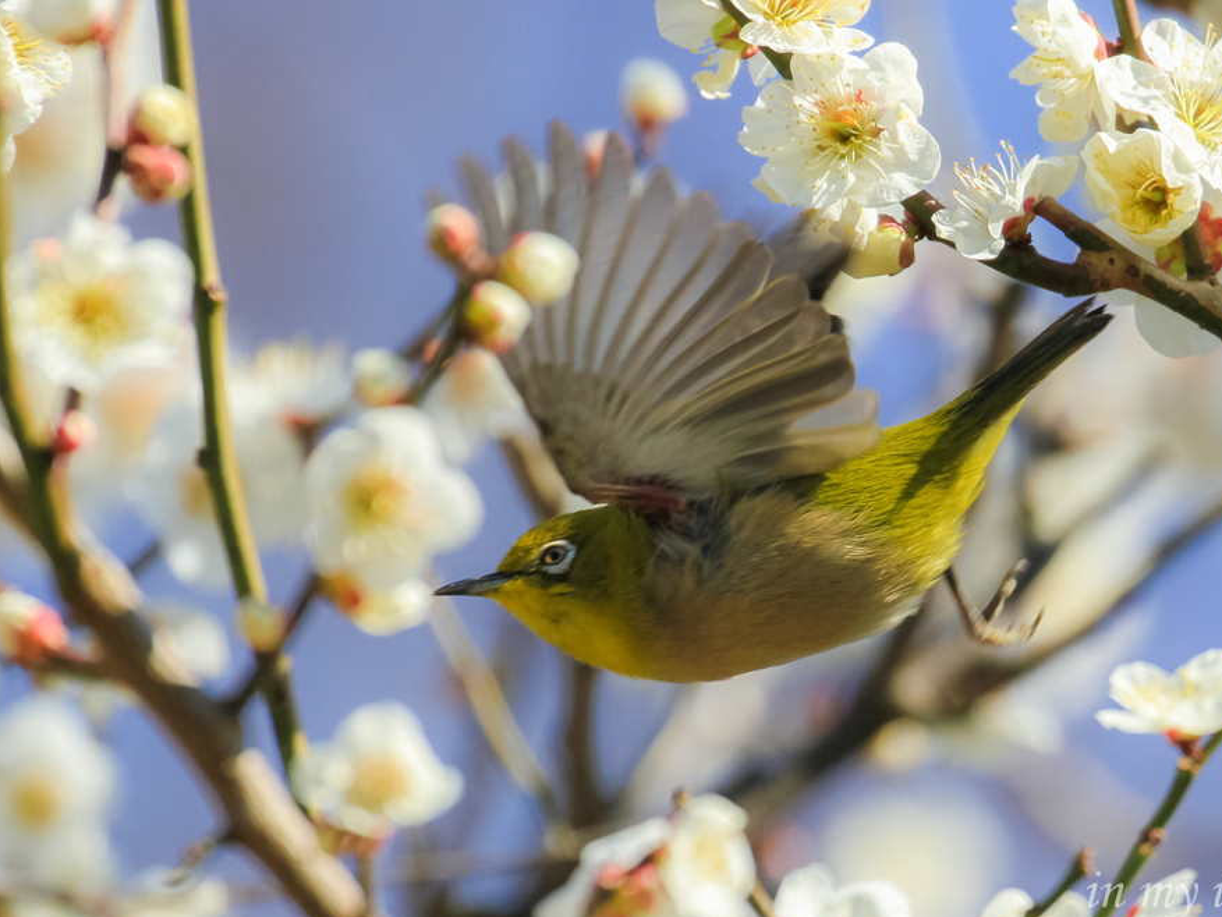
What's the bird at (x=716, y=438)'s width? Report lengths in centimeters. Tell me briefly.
The bird at (x=716, y=438) has a width of 9.4 centimeters.
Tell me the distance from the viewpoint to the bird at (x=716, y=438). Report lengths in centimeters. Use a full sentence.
Judging by eye, the bird at (x=716, y=438) is 23.6 centimeters from the camera.
